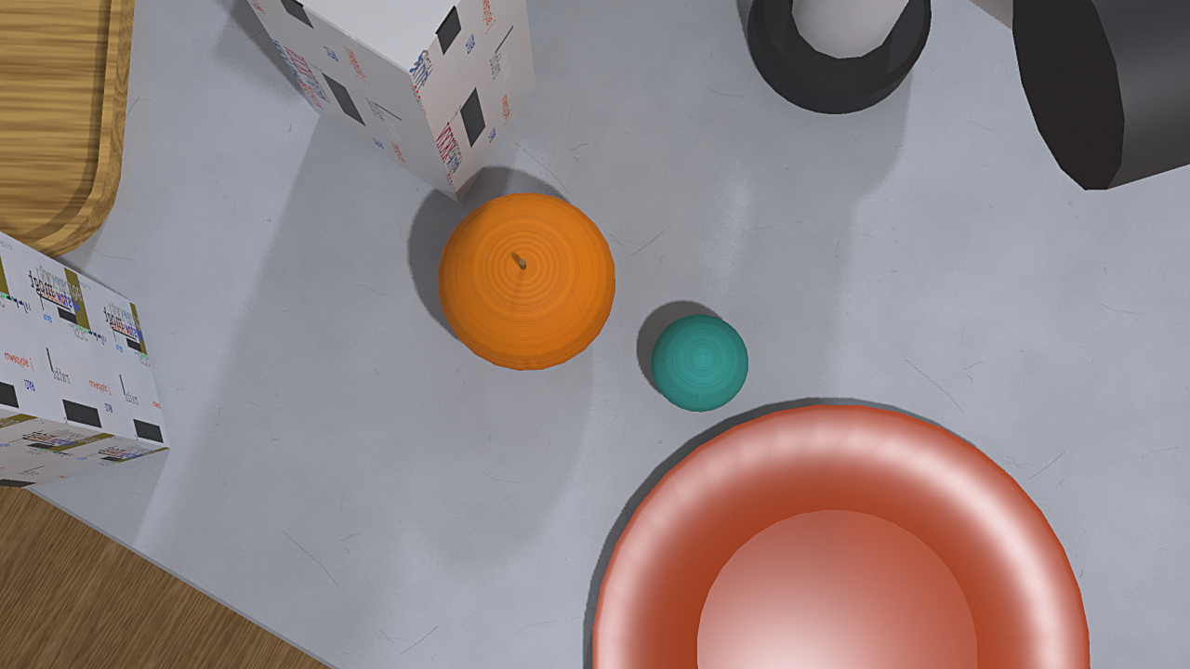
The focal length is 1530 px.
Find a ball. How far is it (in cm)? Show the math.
Position in the image: (699, 362)
Edge pixels: (699, 314), (699, 411)
Apparent size = 411 − 314 = 97 px
Real size ≈ 4.2 cm
Depth = focal length × real size / apparent size = 1530 × 4.2 / 97 = 66.2 cm
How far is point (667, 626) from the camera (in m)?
0.667
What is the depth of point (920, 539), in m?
0.678
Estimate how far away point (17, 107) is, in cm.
70.4
